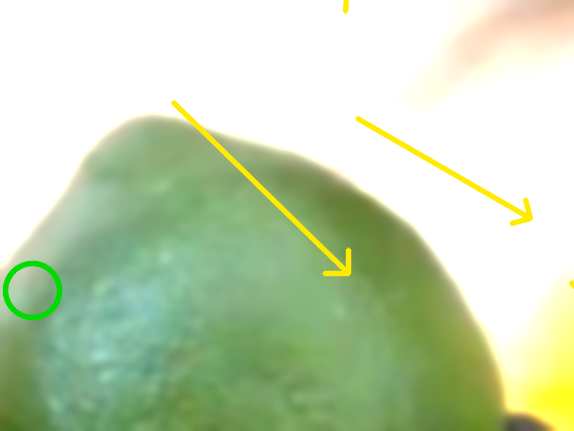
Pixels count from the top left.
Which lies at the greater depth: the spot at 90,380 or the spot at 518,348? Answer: The spot at 518,348.
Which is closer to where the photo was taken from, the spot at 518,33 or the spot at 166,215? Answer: That would be the spot at 166,215.
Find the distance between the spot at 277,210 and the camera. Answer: Approximately 9.6 cm.
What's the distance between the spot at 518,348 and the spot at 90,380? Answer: Around 12.7 cm, point to point.
